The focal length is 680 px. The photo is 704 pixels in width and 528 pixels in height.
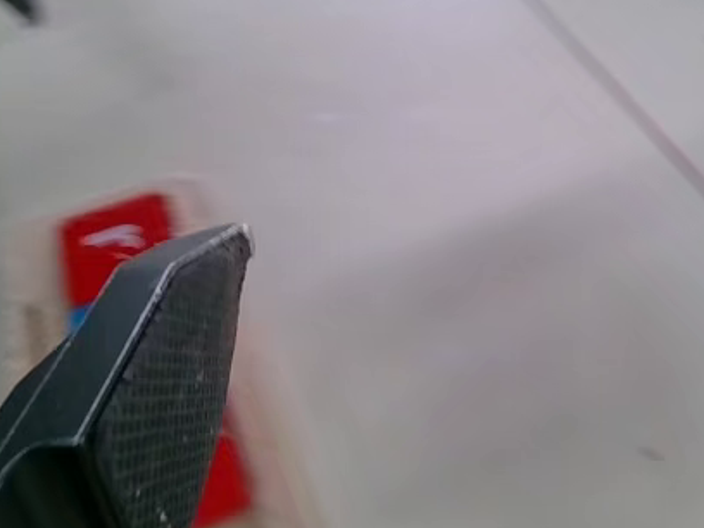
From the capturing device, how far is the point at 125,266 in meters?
0.080

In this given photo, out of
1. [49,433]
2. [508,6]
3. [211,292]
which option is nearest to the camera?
[49,433]

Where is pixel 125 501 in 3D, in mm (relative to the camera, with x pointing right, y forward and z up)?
(-21, 64, -21)

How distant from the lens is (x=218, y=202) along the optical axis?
0.203 meters

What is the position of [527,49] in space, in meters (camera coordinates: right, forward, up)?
(0.063, 0.238, 0.078)

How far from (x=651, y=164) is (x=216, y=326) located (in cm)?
16.3

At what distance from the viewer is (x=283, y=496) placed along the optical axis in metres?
0.160

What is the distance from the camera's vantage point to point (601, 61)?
0.761ft

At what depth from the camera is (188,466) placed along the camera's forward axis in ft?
0.253

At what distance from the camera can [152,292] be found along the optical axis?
0.074 m

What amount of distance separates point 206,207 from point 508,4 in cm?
14.3

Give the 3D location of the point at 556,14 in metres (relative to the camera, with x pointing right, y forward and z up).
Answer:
(0.078, 0.249, 0.095)

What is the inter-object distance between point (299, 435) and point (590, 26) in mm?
181

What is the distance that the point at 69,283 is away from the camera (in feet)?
0.620

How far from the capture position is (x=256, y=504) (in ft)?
0.523

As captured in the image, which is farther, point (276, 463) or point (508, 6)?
point (508, 6)

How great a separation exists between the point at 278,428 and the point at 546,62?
0.155 metres

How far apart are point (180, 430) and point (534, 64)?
7.83 inches

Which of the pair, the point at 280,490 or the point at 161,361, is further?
the point at 280,490

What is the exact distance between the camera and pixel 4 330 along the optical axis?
186 mm

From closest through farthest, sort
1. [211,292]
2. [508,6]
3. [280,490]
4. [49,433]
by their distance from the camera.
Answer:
1. [49,433]
2. [211,292]
3. [280,490]
4. [508,6]
